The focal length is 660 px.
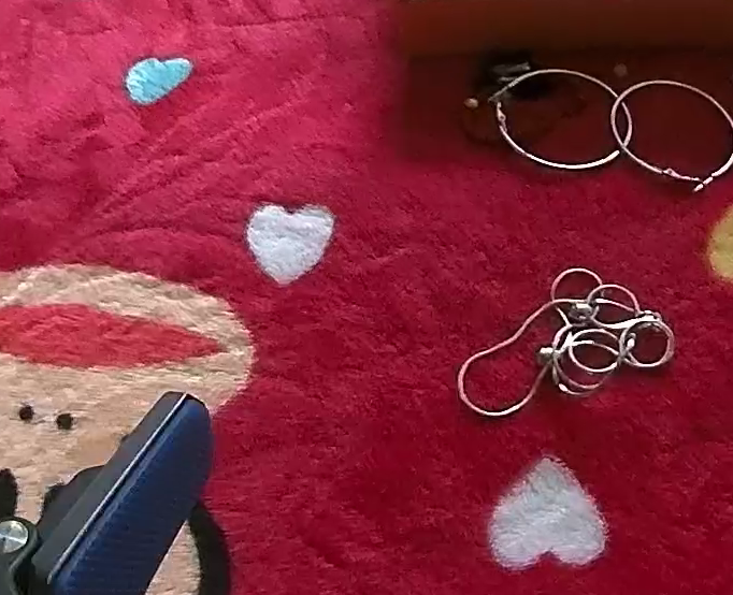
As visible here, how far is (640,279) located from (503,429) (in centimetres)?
6.3

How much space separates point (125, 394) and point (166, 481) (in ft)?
0.34

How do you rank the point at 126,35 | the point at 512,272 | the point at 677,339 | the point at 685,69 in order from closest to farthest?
the point at 677,339, the point at 512,272, the point at 685,69, the point at 126,35

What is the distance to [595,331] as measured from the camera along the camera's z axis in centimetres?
18.3

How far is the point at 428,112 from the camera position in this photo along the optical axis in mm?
236

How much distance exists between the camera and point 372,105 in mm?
243

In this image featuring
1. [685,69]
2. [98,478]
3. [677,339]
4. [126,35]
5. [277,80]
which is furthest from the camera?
[126,35]

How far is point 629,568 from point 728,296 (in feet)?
0.29

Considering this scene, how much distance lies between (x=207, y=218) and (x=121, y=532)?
152 millimetres

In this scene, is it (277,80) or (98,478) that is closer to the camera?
(98,478)

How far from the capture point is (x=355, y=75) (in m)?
0.25

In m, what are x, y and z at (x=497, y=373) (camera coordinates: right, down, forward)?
(0.036, 0.022, 0.183)

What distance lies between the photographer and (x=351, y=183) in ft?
0.73

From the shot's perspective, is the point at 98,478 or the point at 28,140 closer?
the point at 98,478

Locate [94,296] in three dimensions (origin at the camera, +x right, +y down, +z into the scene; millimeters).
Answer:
(-96, 2, 219)

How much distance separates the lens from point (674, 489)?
0.16 m

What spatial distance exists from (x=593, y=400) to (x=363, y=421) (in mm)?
64

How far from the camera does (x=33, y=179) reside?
0.825 ft

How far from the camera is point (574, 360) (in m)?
0.17

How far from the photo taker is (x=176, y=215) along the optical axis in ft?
0.75

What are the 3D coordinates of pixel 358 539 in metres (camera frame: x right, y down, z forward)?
(-0.004, 0.064, 0.168)

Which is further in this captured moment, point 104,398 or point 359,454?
point 104,398
